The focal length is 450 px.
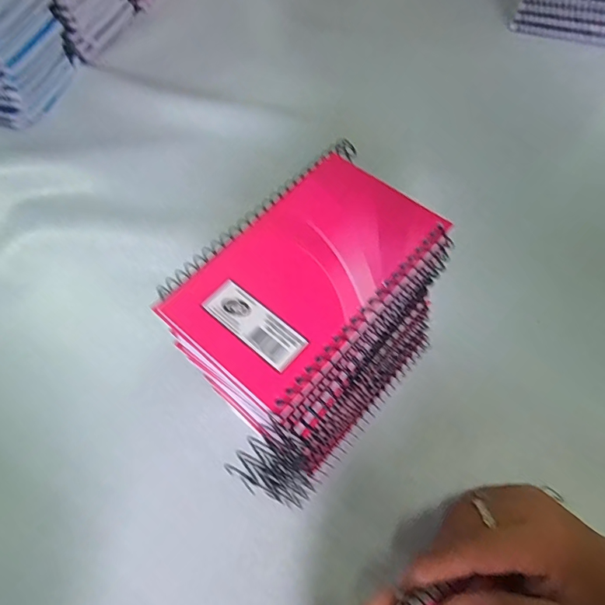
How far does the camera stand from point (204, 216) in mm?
405

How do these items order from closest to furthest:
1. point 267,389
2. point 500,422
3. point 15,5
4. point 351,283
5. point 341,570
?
point 267,389
point 351,283
point 341,570
point 500,422
point 15,5

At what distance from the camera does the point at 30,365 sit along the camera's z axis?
0.345 m

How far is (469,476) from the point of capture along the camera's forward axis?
293mm

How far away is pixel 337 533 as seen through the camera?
0.280 meters

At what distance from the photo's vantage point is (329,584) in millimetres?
267

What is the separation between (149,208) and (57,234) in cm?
8.3

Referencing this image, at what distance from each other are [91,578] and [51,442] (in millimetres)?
94

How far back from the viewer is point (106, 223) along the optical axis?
0.405 metres

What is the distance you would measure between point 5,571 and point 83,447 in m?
0.078

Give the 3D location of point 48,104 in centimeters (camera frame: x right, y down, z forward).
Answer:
(-27.1, -21.1, 47.8)

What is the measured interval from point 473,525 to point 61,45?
56.5 centimetres

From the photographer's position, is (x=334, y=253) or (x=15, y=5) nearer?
(x=334, y=253)

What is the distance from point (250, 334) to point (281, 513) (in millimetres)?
147

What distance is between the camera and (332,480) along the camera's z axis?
29.1cm

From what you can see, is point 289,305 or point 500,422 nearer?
point 289,305

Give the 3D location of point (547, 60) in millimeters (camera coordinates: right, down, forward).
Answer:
(285, -282, 521)

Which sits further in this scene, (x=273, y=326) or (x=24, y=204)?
(x=24, y=204)

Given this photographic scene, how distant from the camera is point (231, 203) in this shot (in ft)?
1.346

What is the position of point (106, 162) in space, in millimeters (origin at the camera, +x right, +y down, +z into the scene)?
(-192, -137, 438)

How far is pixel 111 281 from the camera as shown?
0.377 metres

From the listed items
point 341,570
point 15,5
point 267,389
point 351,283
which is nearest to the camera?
point 267,389

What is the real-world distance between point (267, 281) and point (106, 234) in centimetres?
24.7
